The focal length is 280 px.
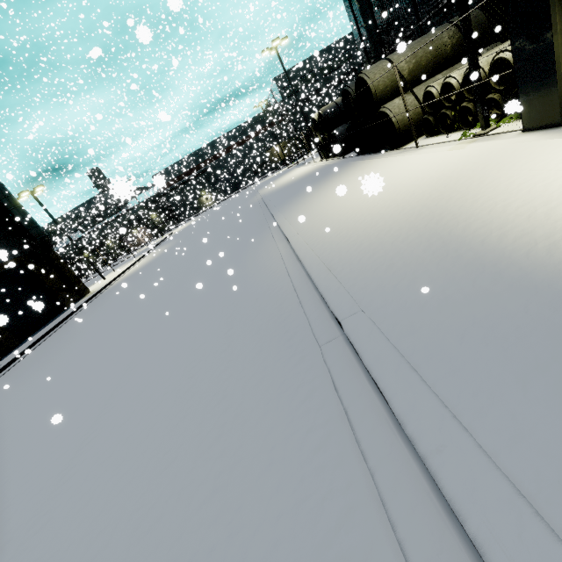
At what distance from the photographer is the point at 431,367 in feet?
8.28

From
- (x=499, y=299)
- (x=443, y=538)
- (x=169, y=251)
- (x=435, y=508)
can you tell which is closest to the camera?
(x=443, y=538)

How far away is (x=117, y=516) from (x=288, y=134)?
66049 mm

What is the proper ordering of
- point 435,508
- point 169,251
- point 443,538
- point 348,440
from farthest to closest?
point 169,251
point 348,440
point 435,508
point 443,538

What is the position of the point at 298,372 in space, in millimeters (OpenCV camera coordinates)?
(226, 1214, 3717)

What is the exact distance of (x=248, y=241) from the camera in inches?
481

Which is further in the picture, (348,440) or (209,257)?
(209,257)

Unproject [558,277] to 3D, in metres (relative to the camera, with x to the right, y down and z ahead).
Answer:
(2.66, -0.03, 2.69)

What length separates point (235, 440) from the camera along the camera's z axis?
3252 millimetres

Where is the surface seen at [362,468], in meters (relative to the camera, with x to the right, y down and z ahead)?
(0.68, 1.57, 2.35)

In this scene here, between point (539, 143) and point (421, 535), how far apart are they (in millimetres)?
7156

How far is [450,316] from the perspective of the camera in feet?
9.62

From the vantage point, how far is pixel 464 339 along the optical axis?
8.61 feet

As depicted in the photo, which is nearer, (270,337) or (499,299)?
(499,299)

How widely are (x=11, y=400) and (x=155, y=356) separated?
6718 mm

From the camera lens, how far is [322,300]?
4.82 meters

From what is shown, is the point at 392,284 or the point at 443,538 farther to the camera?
the point at 392,284

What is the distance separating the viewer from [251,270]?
8562mm

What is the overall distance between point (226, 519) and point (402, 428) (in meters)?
1.79

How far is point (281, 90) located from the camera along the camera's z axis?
55.3 metres

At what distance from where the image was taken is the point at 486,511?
1.57 meters

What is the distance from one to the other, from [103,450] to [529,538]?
5.13m

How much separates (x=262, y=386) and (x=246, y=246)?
8505 millimetres
